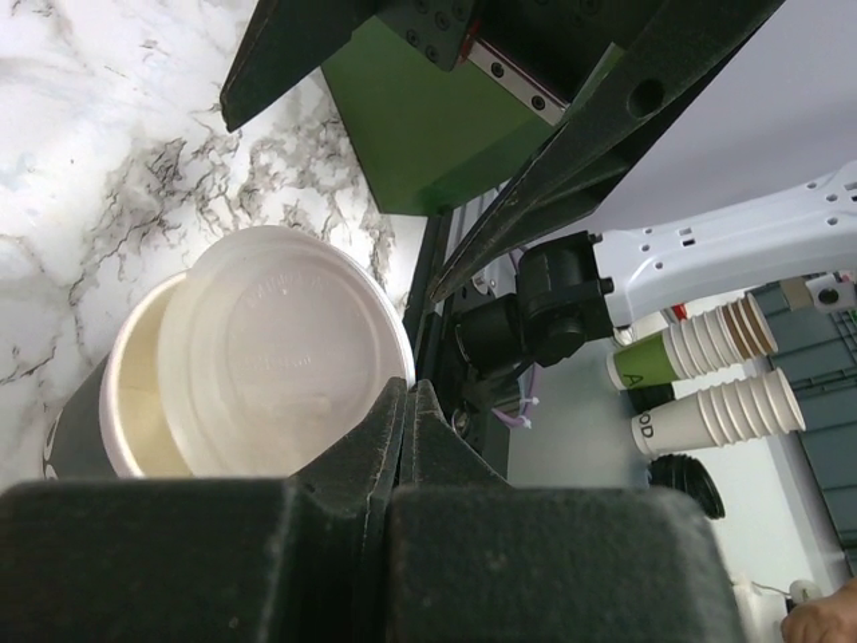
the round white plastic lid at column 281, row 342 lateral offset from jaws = Left by 1.6 inches.
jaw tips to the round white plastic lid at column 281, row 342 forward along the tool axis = 0.9 inches.
